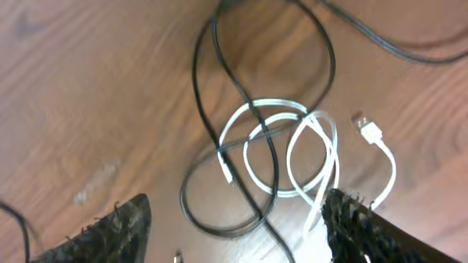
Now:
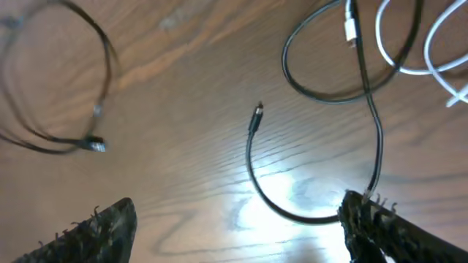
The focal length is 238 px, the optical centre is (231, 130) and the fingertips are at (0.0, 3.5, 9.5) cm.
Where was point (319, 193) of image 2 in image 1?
out of view
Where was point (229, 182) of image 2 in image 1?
out of view
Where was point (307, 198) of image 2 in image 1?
out of view
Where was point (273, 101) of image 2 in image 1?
[188, 247]
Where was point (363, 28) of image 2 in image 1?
[237, 167]
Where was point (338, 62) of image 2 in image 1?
[230, 198]
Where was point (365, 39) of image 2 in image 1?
[242, 175]
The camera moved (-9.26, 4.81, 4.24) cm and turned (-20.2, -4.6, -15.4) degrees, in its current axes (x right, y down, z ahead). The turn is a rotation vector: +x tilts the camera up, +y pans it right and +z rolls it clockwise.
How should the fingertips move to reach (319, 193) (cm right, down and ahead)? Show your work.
Match in image 1: out of view, so can't triangulate
Estimated depth ≈ 26.8 cm
Right of the camera = (x - centre x) × depth / focal length = (319 - 231) × 26.8 / 238 = 9.9 cm
Down from the camera = (y - centre y) × depth / focal length = (193 - 130) × 26.8 / 238 = 7.1 cm
From the fingertips = (right, down, depth) - fingertips = (9.9, 7.1, 26.8) - (0.0, 3.5, 9.5) = (9.9, 3.6, 17.3) cm
Is that point where the fingertips would close? no
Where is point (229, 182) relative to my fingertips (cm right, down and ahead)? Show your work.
Match in image 1: out of view, so can't triangulate
Estimated depth ≈ 29.7 cm
Right of the camera = (x - centre x) × depth / focal length = (229 - 231) × 29.7 / 238 = -0.2 cm
Down from the camera = (y - centre y) × depth / focal length = (182 - 130) × 29.7 / 238 = 6.5 cm
From the fingertips = (right, down, depth) - fingertips = (-0.2, 6.5, 29.7) - (0.0, 3.5, 9.5) = (-0.2, 3.0, 20.2) cm
Is that point where the fingertips would close? no
